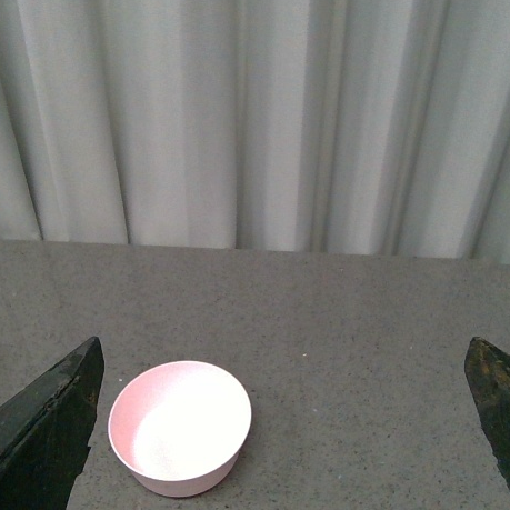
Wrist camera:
The bowl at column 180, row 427 — how far ahead of the fingertips along the approach axis, in centimetres?
20.6 centimeters
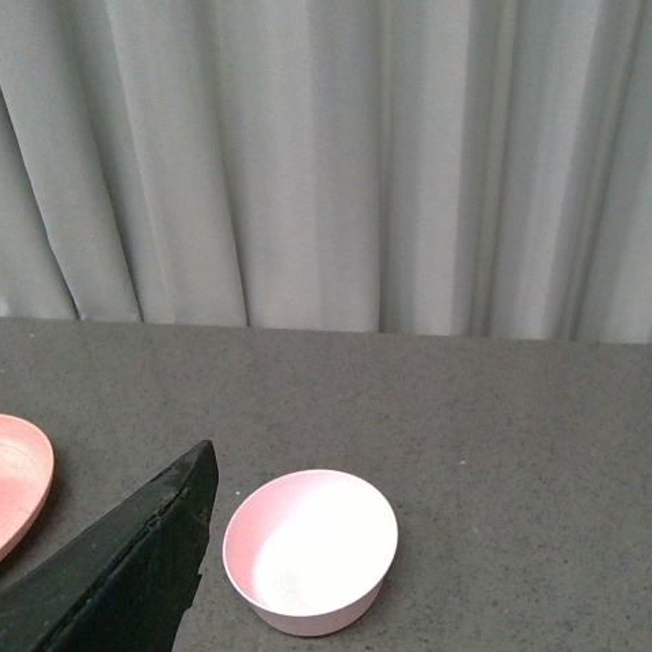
The bowl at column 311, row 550 — how far ahead of the fingertips along the approach axis, in centimetres?
20.6 centimeters
